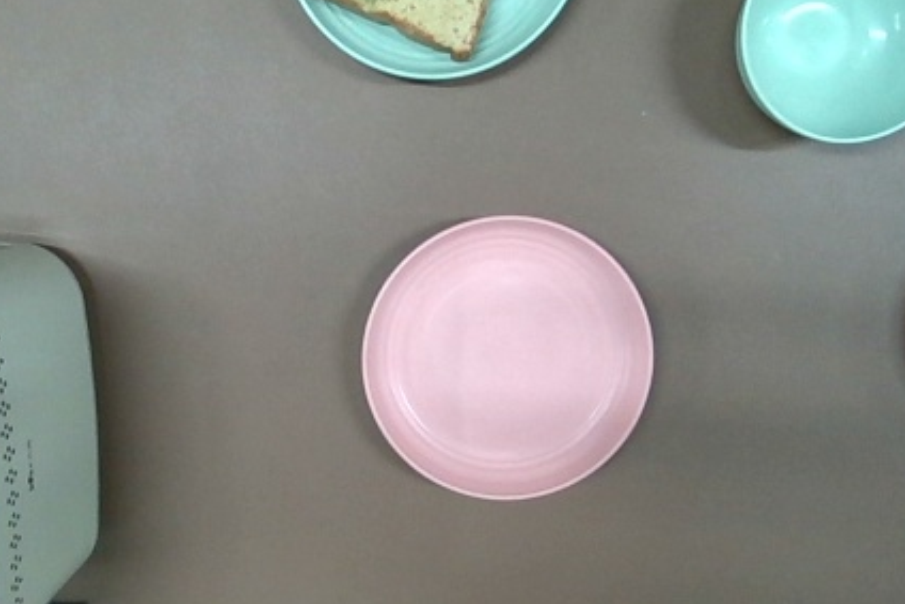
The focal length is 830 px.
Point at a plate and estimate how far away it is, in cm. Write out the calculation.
Position in the image: (506, 342)
Opposite edges: (363, 357), (652, 357)
Size in pixels = 652 - 363 = 289 px
Physical size ~ 19.8 cm
Distance = focal length * physical size / size in pixels = 830 * 19.8 / 289 = 56.9 cm
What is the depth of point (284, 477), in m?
0.611
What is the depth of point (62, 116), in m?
0.571
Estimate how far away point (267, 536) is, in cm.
61.9
